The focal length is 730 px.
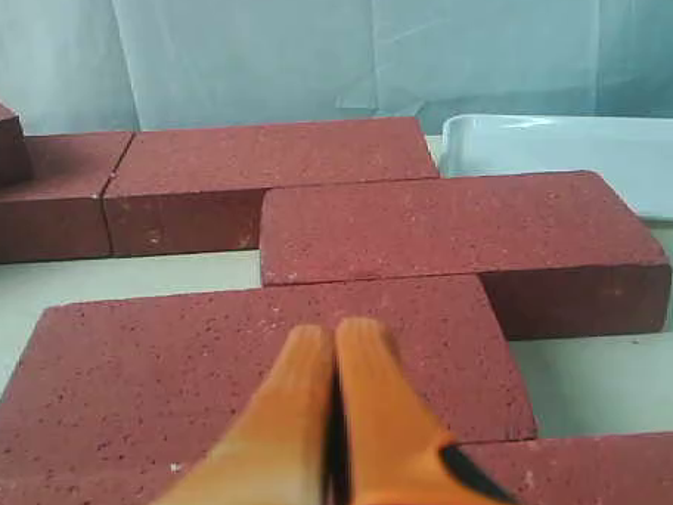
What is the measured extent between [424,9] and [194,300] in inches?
15.99

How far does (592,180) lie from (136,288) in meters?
0.319

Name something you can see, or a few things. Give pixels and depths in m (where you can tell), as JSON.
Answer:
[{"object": "white tray", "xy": [610, 163], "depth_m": 0.625}, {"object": "flat brick", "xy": [257, 369]}]

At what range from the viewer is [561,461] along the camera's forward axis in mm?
294

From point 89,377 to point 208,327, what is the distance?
6.1 centimetres

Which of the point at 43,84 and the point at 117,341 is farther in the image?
the point at 43,84

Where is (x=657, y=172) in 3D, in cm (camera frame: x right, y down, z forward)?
(26.8, -6.7, 60.5)

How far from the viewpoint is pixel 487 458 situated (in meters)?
0.296

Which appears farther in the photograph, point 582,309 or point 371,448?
point 582,309

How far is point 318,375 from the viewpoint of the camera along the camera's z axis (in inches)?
3.88

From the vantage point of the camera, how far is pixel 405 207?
1.559 feet

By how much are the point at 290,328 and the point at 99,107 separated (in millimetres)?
452

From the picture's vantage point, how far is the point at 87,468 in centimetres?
30.5

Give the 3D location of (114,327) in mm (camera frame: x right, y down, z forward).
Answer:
(-114, 38, 382)

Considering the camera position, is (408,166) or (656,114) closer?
(408,166)

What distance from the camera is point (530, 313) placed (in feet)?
1.398

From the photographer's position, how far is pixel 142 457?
0.309m

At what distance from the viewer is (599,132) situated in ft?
2.217
